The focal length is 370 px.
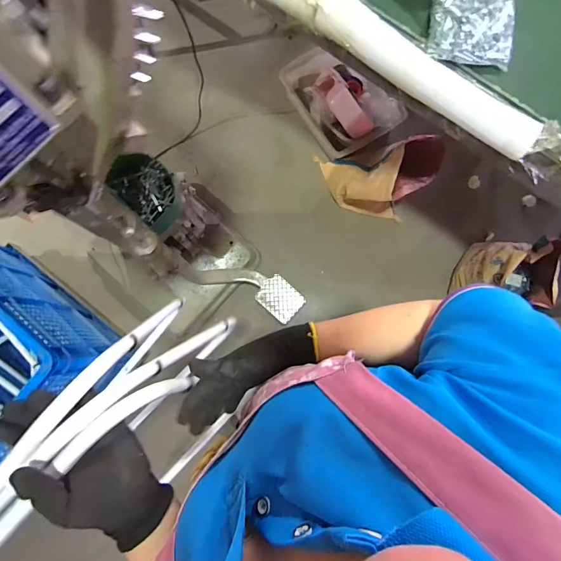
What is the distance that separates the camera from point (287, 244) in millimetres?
1551

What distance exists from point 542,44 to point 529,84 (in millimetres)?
77

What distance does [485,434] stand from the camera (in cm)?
19.2

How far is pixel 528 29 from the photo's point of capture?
0.78 m

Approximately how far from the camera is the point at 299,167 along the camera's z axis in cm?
163.3

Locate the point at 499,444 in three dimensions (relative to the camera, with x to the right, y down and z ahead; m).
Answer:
(0.111, 0.083, 0.185)

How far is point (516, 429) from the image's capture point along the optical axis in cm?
18.6

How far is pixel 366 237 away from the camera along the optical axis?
1522mm

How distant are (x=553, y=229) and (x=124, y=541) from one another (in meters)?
1.72

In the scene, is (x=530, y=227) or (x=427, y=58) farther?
(x=530, y=227)

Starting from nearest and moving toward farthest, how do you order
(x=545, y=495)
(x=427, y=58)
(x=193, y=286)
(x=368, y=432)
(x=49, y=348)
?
1. (x=545, y=495)
2. (x=368, y=432)
3. (x=427, y=58)
4. (x=49, y=348)
5. (x=193, y=286)

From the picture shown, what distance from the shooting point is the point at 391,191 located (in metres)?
1.23

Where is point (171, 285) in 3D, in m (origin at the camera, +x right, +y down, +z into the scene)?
(-0.403, 0.020, 1.348)

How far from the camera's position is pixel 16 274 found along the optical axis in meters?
1.14

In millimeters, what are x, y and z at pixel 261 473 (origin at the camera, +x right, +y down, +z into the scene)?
(-13, 135, 255)

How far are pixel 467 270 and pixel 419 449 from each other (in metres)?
1.39

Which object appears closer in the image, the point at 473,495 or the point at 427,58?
the point at 473,495

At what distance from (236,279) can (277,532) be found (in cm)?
110.6

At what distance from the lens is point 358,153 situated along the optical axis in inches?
60.85

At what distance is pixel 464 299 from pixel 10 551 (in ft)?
6.03

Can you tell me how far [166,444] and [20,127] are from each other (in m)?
0.96

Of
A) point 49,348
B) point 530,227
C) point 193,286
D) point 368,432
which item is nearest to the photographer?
point 368,432

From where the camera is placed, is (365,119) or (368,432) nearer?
(368,432)
